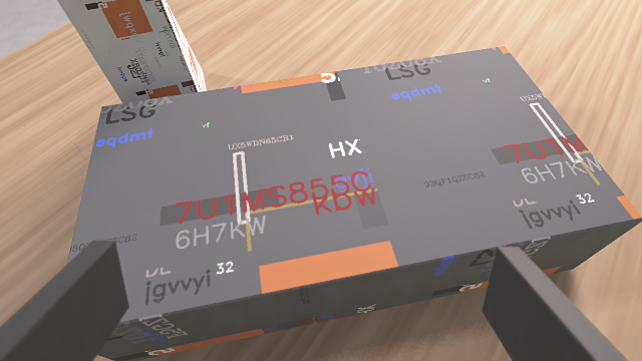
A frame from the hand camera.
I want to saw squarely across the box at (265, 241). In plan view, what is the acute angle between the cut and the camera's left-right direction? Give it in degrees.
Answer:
81 deg
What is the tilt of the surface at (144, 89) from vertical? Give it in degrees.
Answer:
0 deg
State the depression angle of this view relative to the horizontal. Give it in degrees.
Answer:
55 deg
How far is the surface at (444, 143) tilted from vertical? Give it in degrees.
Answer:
90 deg
